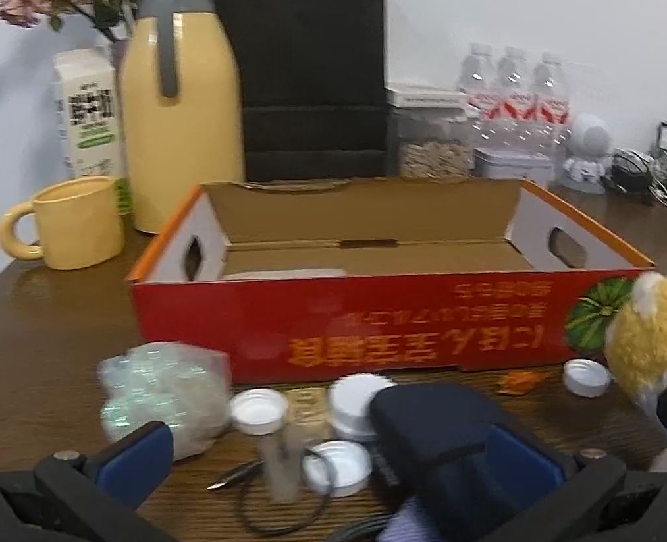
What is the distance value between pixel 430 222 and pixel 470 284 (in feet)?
0.768

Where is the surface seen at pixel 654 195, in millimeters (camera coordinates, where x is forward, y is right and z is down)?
(726, 563, -142)

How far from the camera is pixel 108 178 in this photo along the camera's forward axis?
49.6 centimetres

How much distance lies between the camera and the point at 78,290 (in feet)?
1.368

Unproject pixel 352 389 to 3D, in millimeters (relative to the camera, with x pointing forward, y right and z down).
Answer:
(258, 10, 63)

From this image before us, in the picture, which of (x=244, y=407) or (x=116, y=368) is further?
(x=244, y=407)

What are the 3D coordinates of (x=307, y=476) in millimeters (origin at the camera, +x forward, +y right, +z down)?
(214, -12, 95)

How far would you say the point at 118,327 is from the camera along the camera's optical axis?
1.164 ft

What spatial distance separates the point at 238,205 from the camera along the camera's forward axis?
0.468 meters

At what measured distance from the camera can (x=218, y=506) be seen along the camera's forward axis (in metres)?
0.203

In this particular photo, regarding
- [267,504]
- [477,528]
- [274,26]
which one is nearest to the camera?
[477,528]

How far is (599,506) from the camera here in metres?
0.073

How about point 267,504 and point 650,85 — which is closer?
point 267,504

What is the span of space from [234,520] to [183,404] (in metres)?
0.058

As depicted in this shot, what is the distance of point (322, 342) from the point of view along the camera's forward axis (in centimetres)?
27.5

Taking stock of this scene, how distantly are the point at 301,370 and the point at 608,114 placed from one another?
788 mm

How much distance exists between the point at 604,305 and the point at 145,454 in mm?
277

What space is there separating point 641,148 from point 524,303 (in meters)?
0.753

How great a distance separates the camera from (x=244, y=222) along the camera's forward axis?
1.563 ft

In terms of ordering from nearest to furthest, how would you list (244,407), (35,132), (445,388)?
(445,388) → (244,407) → (35,132)

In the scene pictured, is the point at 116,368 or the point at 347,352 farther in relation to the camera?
the point at 347,352

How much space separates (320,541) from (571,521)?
5.77 inches

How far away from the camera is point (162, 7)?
40.6 cm
